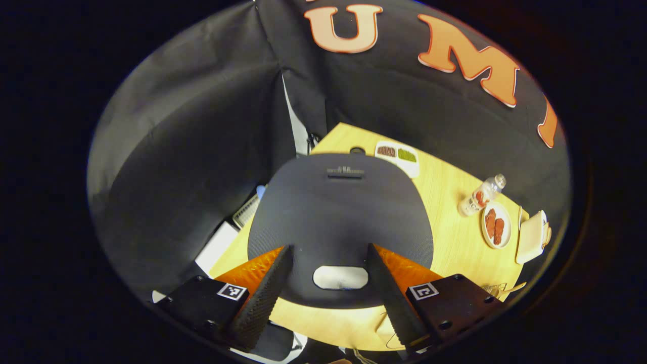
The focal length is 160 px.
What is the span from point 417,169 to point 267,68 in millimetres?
831

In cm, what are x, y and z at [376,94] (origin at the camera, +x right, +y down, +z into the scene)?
(19.4, -38.7, 50.0)

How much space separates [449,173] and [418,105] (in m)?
0.315

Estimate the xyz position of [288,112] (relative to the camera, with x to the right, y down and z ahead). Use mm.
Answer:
(-224, -506, 891)

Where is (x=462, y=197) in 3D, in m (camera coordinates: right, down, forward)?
(0.490, 0.050, 0.421)

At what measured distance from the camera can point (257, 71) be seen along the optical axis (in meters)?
0.513

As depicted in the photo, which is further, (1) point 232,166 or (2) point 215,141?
(1) point 232,166

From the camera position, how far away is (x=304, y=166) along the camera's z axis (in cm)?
26.3

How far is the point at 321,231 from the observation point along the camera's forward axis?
0.645 ft

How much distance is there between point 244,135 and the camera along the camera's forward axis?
2.287 feet

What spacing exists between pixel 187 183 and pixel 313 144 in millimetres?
857

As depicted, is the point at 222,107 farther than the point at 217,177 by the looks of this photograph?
No

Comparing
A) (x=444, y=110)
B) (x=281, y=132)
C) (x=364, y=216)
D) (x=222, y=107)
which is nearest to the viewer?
(x=364, y=216)

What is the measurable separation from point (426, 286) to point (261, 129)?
92.0cm

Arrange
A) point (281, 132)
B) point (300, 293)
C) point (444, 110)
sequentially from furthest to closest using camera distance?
point (281, 132), point (444, 110), point (300, 293)

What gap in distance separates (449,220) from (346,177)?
0.399 m

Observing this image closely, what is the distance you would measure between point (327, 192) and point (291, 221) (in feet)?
0.230

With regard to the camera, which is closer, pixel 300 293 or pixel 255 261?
pixel 255 261

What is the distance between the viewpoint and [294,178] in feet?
0.820

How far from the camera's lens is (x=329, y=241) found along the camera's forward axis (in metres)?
0.188

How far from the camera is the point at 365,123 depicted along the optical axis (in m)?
0.645

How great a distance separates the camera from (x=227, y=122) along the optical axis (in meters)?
0.561

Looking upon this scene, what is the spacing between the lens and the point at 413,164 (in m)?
0.518
